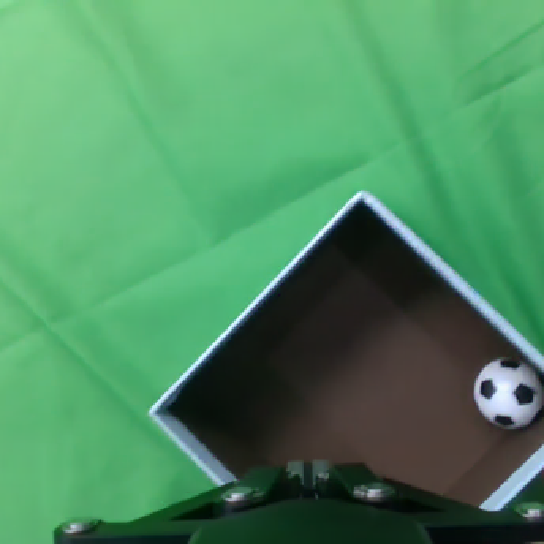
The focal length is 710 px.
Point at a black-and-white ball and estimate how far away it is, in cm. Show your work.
Pixel: (511, 396)
Opposite edges: (483, 368), (534, 418)
Apparent size = sqrt((534 - 483)^2 + (418 - 368)^2) = 71 px
True size ≈ 3.4 cm
Distance = focal length * true size / apparent size = 710 * 3.4 / 71 = 34.0 cm
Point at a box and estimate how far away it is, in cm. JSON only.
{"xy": [332, 380], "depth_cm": 39.7}
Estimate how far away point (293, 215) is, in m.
0.40
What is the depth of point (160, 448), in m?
0.41
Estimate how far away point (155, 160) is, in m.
0.41
